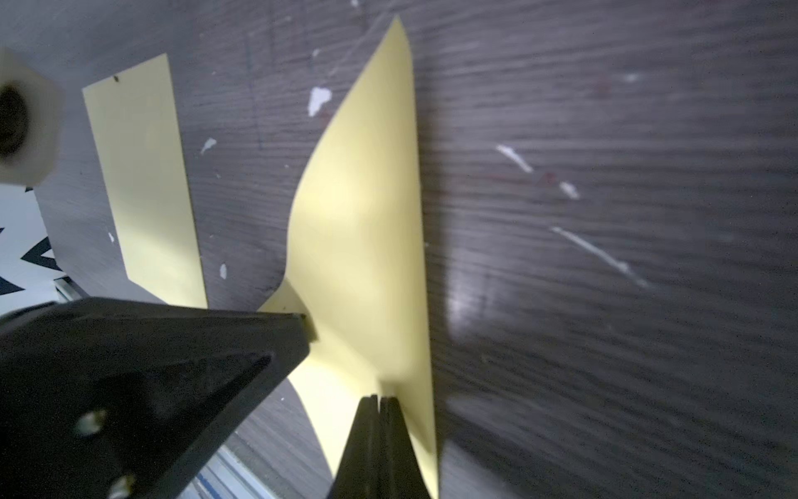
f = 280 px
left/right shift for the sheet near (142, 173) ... left: 16.5 cm
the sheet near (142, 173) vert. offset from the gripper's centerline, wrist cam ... up: 4.8 cm
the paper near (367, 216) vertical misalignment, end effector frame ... up: 5.9 cm
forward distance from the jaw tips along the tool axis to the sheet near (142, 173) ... 12.4 cm
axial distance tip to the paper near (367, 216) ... 1.8 cm
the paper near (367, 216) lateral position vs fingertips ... left: 0.7 cm
